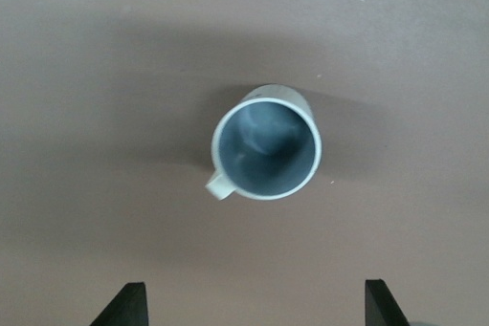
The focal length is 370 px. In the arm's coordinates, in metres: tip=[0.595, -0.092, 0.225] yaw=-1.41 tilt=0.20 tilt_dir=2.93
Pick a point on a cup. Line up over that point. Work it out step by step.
Cup: at (265, 142)
Going straight down, the gripper lands at: (285, 144)
Gap right in the image ≈ -0.020 m
Gap up in the image ≈ 0.000 m
Image right, in the arm's axes = (cos(yaw), sin(yaw)) = (cos(-1.41), sin(-1.41)) = (0.160, -0.987)
Image up, in the arm's axes = (-sin(yaw), cos(yaw)) = (0.987, 0.160)
Move = gap right · image right + gap up · image up = -0.020 · (0.160, -0.987) + 0.000 · (0.987, 0.160) = (-0.003, 0.020) m
Goal = tip + move = (0.595, -0.092) + (-0.003, 0.020) = (0.592, -0.072) m
Distance to move = √((-0.003)² + 0.020²) = 0.02022 m
Lined up before the move (within 0.02 m)? 0.02022 ≥ 0.02, so no
